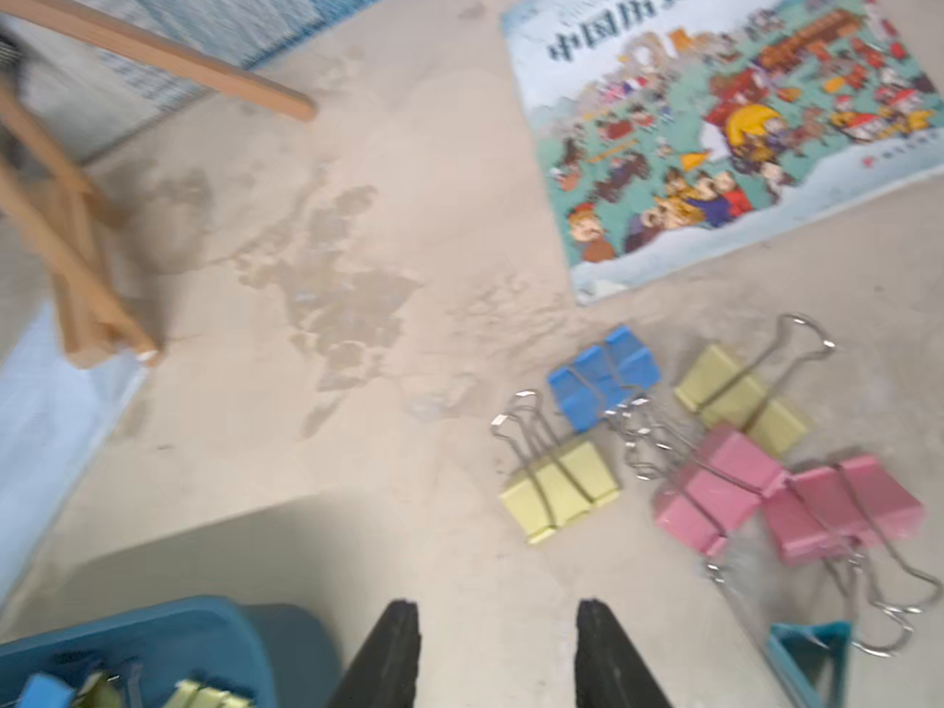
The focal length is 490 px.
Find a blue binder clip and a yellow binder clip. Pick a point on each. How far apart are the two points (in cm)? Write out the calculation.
Blue binder clip: at (612, 370), depth ≈ 24.3 cm
Yellow binder clip: at (564, 482), depth ≈ 23.8 cm
Gap across the image ≈ 5.6 cm
Depth gap = 24.3 − 23.8 = 0.5 cm
Distance = √(gap across the image² + depth gap²) = √(5.6² + 0.5²) = 5.6 cm
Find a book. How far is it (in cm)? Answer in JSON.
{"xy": [732, 102], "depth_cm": 27.7}
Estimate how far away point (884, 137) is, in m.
0.240
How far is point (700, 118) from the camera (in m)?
0.282
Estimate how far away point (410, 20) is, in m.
0.404
